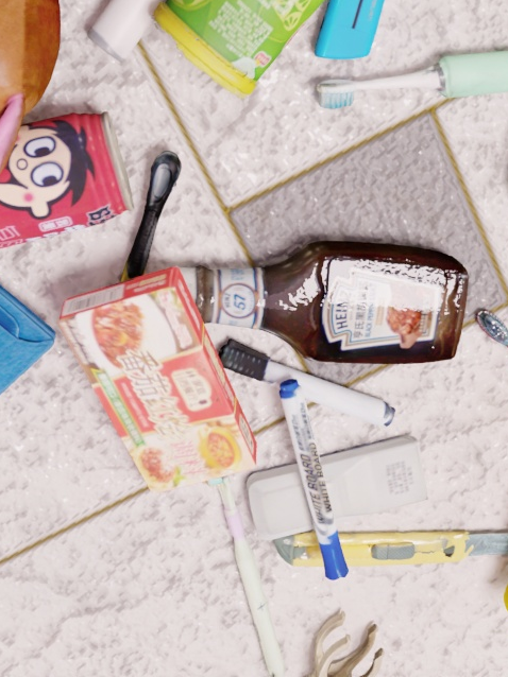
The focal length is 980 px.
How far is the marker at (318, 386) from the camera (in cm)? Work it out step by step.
Edge pixels: (218, 349), (392, 419)
Real size across the view ≈ 12.7 cm
Size in the image = √((392 − 218)² + (419 − 349)²) = 188 px
Depth = focal length × real size ÷ size in the image = 980 × 12.7 ÷ 188 = 66.2 cm
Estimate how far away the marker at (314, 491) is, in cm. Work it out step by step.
Edge pixels: (287, 379), (338, 578)
Real size across the view ≈ 13.9 cm
Size in the image = √((338 − 287)² + (578 − 379)²) = 205 px
Depth = focal length × real size ÷ size in the image = 980 × 13.9 ÷ 205 = 66.4 cm
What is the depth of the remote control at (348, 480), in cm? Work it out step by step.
Edge pixels: (248, 509), (422, 465)
Real size across the view ≈ 12.6 cm
Size in the image = √((422 − 248)² + (509 − 465)²) = 179 px
Depth = focal length × real size ÷ size in the image = 980 × 12.6 ÷ 179 = 69.0 cm
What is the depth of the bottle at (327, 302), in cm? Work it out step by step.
Edge pixels: (195, 302), (467, 302)
Real size across the view ≈ 17.6 cm
Size in the image = 467 − 195 = 272 px
Depth = focal length × real size ÷ size in the image = 980 × 17.6 ÷ 272 = 63.4 cm
